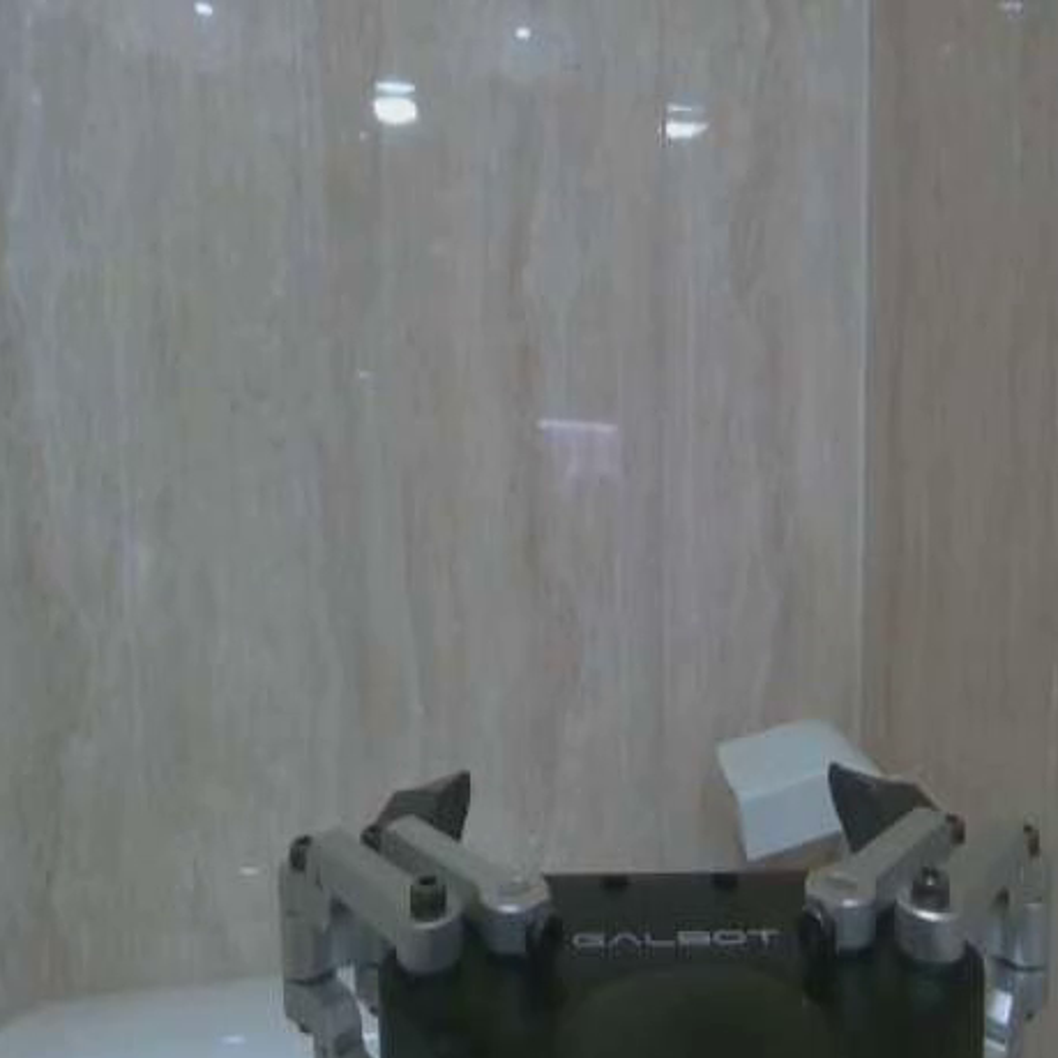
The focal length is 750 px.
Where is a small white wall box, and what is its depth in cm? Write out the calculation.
Position in the image: (773, 771)
Edges: (787, 724), (819, 839)
Apparent size = sqrt((819 - 787)^2 + (839 - 724)^2) = 119 px
Real size ≈ 8.9 cm
Depth = focal length * real size / apparent size = 750 * 8.9 / 119 = 56.1 cm
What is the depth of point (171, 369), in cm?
59.0
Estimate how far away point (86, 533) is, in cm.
58.5
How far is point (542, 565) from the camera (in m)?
0.63
